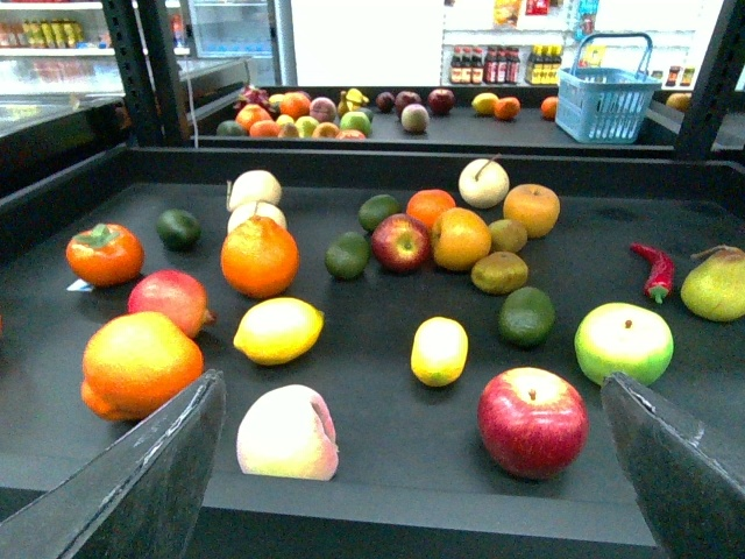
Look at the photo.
The black shelf tray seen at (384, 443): how far in front of the fingers, along the direction the hand points? Use a full sentence.
=> Ignoring sideways offset, the black shelf tray is ahead of the fingertips along the gripper's axis by 20.8 cm.
The green apple seen at (623, 342): how far in front of the fingers, along the direction the hand points? Use a full sentence.
=> Ignoring sideways offset, the green apple seen at (623, 342) is ahead of the fingertips along the gripper's axis by 27.0 cm.
The red apple seen at (532, 420): how far in front of the fingers, along the direction the hand points? Use a full sentence.
=> Ignoring sideways offset, the red apple seen at (532, 420) is ahead of the fingertips along the gripper's axis by 16.8 cm.
The pale peach: how far in front of the fingers, along the direction the hand points? Use a full sentence.
=> Ignoring sideways offset, the pale peach is ahead of the fingertips along the gripper's axis by 16.0 cm.
Which direction and how far sideways to align the fingertips with the pale peach? Use a full sentence.
=> The sideways correction needed to align the end effector with the pale peach is 6.9 cm left.
